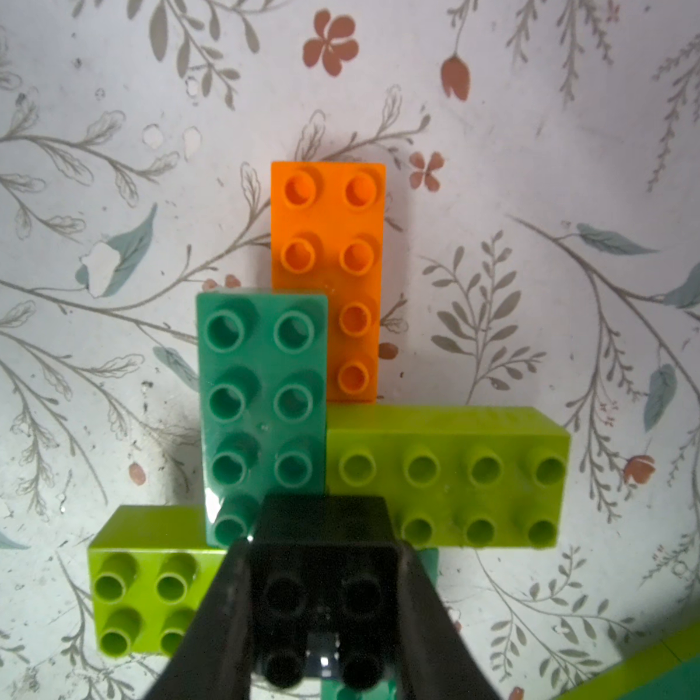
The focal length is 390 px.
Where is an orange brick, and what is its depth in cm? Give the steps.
Position in the image: (328, 231)
Edges: (271, 281), (381, 283)
Apparent span = sqrt((381 - 271)^2 + (283 - 281)^2) = 110 px
Real span: about 3.0 cm
Depth = focal length * real span / apparent span = 390 * 3.0 / 110 = 10.6 cm
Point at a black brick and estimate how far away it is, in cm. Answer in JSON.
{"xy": [322, 596], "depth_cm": 8.0}
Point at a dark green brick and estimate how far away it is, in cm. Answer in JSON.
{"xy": [261, 401], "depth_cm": 9.4}
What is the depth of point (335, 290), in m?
0.109
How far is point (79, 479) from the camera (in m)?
0.144
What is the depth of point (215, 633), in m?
0.066
